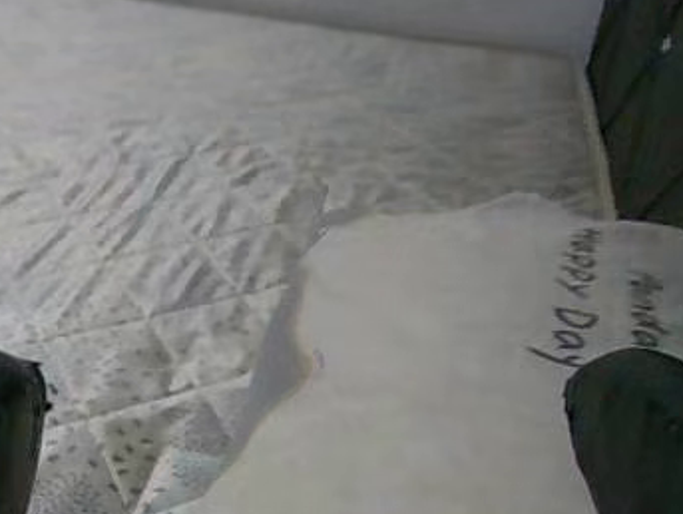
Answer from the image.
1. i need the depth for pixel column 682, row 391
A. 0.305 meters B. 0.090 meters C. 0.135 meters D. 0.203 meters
B
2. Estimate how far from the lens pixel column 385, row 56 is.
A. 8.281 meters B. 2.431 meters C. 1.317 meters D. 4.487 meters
C
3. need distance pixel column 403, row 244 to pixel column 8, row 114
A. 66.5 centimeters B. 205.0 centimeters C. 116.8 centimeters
A
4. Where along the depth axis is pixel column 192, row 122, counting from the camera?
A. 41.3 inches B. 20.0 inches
A
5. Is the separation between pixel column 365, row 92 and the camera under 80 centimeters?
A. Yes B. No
B
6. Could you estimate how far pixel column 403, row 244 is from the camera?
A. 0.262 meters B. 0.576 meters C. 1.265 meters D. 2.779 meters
B
